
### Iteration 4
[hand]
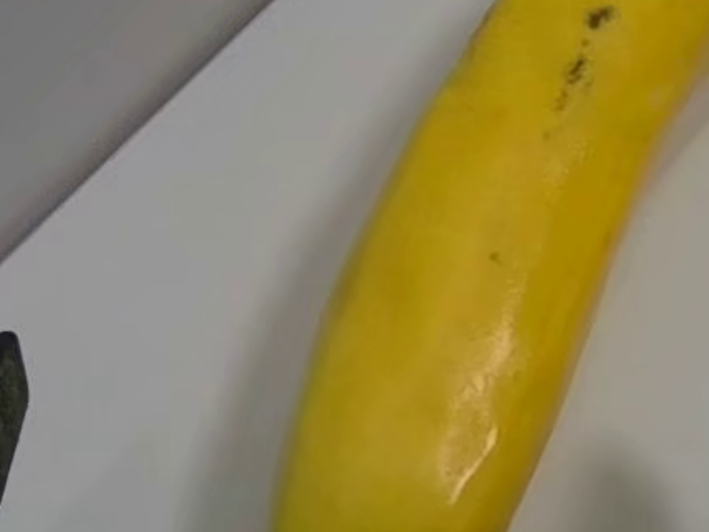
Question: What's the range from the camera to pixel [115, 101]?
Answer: It's roughly 198 mm from the lens.

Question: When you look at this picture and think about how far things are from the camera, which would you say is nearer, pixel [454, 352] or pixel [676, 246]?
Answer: Closer: pixel [454, 352]

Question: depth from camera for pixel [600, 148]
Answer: It's roughly 155 mm from the lens.


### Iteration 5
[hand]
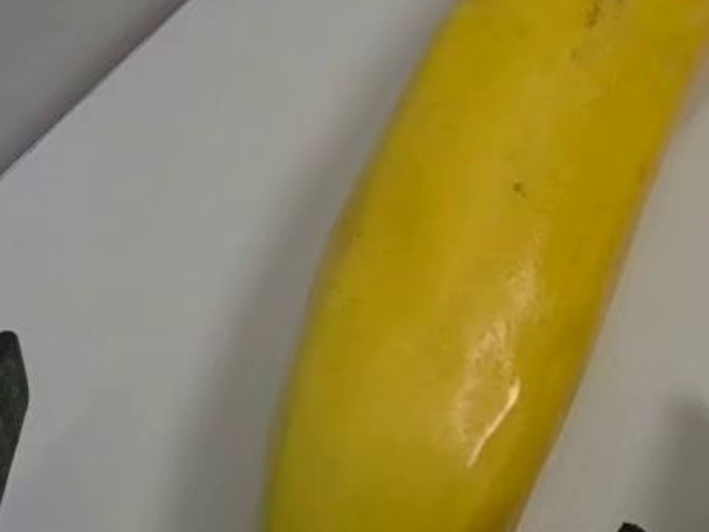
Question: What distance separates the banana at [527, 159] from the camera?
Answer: Roughly 135 mm from the viewpoint.


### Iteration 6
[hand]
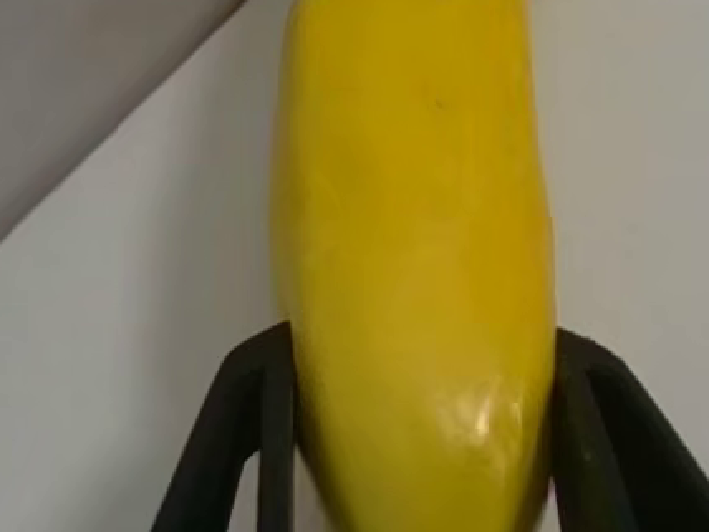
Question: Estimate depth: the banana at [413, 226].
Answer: The banana at [413, 226] sits about 120 mm away.

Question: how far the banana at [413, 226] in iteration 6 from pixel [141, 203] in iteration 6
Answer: The distance is about 88 mm.


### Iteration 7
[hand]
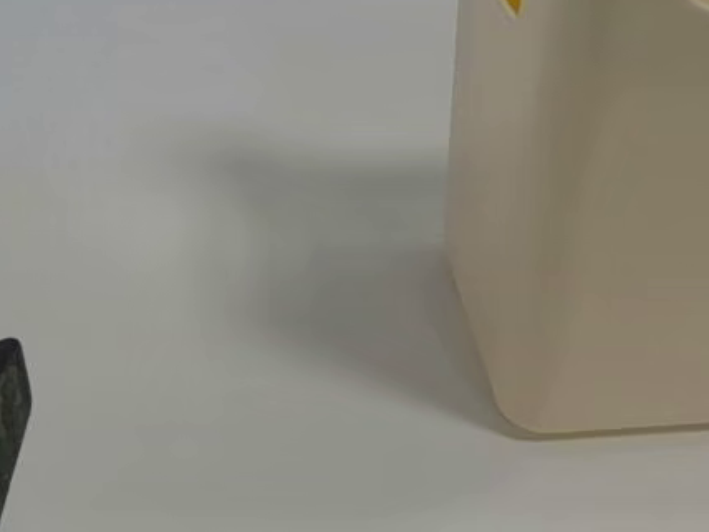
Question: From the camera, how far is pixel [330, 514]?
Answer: Depth: 241 mm.

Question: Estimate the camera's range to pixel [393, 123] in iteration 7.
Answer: The camera is 400 mm from pixel [393, 123] in iteration 7.

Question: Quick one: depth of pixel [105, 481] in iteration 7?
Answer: 247 mm from the camera.

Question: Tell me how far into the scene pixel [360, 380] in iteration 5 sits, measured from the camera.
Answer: Pixel [360, 380] in iteration 5 sits about 125 mm away.

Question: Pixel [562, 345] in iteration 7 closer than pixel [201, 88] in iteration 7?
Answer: yes

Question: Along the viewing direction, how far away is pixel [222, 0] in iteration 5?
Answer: It's about 198 mm away.

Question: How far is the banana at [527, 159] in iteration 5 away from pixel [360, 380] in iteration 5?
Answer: Around 35 mm, point to point.

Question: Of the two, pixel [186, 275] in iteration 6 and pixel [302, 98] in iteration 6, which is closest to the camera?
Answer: Going with pixel [302, 98] in iteration 6.

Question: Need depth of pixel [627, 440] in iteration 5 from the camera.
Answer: Looks like 153 mm.

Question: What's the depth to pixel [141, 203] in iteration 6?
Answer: Close to 195 mm.

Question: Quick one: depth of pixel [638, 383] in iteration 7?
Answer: Maybe 249 mm.

